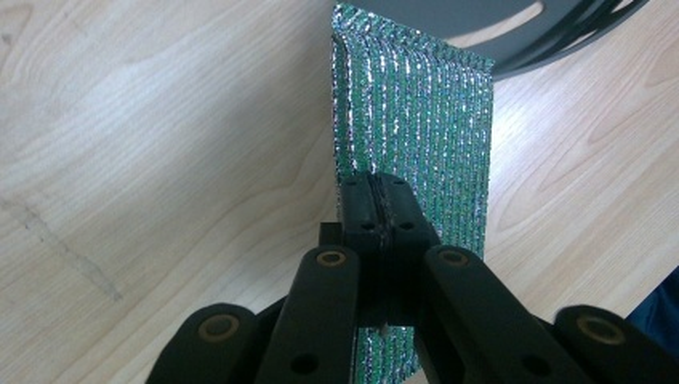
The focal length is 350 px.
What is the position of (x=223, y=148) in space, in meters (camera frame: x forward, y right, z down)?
(0.203, -0.068, -0.026)

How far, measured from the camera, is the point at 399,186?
114 millimetres

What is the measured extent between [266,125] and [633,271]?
28.1 centimetres

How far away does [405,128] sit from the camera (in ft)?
0.474

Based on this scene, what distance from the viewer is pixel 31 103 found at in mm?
185

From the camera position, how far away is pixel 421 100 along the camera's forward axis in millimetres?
150

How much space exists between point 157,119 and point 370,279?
0.556ft

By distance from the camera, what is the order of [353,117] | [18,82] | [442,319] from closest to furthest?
1. [442,319]
2. [353,117]
3. [18,82]

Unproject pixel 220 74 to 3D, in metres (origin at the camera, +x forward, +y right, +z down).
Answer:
(0.198, -0.068, -0.068)

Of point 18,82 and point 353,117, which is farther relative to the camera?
point 18,82

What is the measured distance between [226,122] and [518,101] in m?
0.185

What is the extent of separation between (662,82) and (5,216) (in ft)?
1.384

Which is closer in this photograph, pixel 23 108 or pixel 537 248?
pixel 23 108

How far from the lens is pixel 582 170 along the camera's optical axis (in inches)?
9.41

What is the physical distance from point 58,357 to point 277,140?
0.180 meters

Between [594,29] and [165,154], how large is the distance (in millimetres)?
266

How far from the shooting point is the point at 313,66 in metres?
0.206

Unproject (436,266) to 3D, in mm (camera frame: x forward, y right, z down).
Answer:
(72, 20, 15)

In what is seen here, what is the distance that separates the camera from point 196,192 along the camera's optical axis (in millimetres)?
203

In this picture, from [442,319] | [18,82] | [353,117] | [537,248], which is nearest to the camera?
[442,319]

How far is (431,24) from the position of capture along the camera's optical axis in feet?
0.697

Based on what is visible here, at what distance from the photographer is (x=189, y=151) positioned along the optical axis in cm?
20.0
